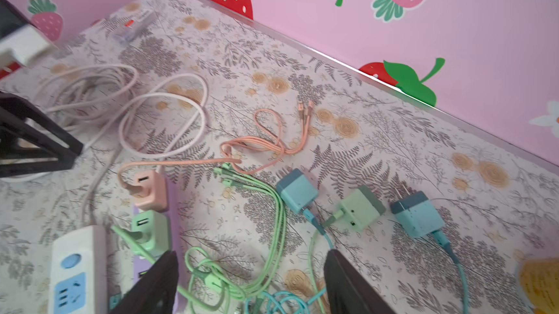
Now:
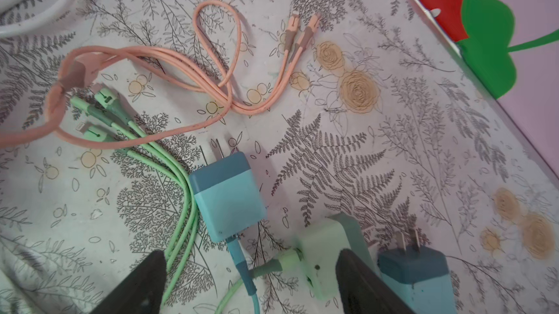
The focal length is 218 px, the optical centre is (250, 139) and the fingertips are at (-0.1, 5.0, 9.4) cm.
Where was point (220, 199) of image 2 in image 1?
[294, 190]
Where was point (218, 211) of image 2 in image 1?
[295, 195]
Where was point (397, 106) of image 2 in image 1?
[370, 128]
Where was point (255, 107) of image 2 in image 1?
[295, 149]
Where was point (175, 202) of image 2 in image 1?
[271, 204]
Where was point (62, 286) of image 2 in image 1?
[230, 256]
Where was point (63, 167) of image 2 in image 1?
[216, 200]
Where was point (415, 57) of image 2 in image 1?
[370, 101]
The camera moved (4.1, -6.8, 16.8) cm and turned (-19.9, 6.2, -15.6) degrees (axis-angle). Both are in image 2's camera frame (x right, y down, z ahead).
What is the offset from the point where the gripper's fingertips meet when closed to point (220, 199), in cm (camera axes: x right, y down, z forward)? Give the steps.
Match in image 1: (294, 190)
Lens distortion: small
Corrected for the turn = (294, 190) rotated by (19.9, -6.2, 15.6) degrees = (265, 120)
Shift in y = 120 - 199 = -79 px
Pixels from centre = 120 - 139 = -19 px
Depth = (focal length * move down - pixels from centre * move ahead) / shift = (218 * (-6.8) - (-19) * 16.8) / (-79) = (-1482.4 - (-319.2)) / (-79) = -1163.2 / (-79) = 14.7 cm
Right of the camera: about -2.1 cm
Down from the camera: about 3.8 cm
From the fingertips = (right, down, depth) - fingertips = (-2.1, 3.8, 14.7) - (-0.1, 5.0, 9.4) = (-2.0, -1.2, 5.3) cm
Between the fingers? no
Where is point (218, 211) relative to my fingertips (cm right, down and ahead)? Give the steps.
Match in image 1: (295, 195)
Lens distortion: small
Corrected for the turn = (295, 195) rotated by (19.9, -6.2, 15.6) degrees = (264, 125)
Shift in y = 125 - 211 = -86 px
Pixels from centre = 125 - 139 = -14 px
Depth = (focal length * move down - pixels from centre * move ahead) / shift = (218 * (-6.8) - (-14) * 16.8) / (-86) = (-1482.4 - (-235.2)) / (-86) = -1247.2 / (-86) = 14.5 cm
Right of the camera: about -2.1 cm
Down from the camera: about 4.4 cm
From the fingertips = (right, down, depth) - fingertips = (-2.1, 4.4, 14.5) - (-0.1, 5.0, 9.4) = (-2.0, -0.6, 5.1) cm
Between the fingers? no
